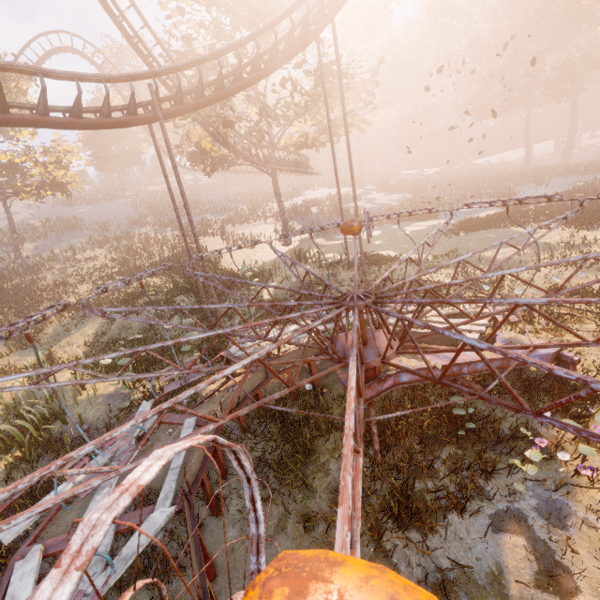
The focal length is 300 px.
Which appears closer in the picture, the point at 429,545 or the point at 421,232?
the point at 429,545

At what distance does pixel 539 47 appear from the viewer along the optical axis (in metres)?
44.3

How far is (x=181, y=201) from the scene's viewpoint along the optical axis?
161ft

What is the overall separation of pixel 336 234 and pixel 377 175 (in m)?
29.2

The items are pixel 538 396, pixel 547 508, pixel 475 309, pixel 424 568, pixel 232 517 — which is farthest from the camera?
pixel 475 309

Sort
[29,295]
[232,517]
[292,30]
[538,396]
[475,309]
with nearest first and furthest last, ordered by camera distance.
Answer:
[232,517], [538,396], [475,309], [292,30], [29,295]

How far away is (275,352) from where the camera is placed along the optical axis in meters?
11.6

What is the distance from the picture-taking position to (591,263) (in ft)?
38.4

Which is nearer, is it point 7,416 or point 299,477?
point 299,477

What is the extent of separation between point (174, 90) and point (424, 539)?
22382 millimetres

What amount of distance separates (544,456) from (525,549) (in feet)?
5.65

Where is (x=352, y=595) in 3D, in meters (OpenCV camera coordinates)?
(0.11, 0.63, 0.64)

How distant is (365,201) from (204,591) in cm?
4139

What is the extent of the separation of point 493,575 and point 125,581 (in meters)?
5.68

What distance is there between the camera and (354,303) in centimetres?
433

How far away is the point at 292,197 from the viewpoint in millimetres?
45312

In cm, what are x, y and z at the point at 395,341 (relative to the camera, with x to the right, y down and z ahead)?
(149, 65, 468)

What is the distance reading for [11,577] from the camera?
4.21 metres

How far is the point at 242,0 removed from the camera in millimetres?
17500

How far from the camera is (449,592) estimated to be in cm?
390

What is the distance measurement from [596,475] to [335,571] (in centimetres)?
642

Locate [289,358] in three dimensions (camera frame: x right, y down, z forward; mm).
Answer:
(-292, 1588, 8133)

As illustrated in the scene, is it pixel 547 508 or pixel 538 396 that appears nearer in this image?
pixel 547 508
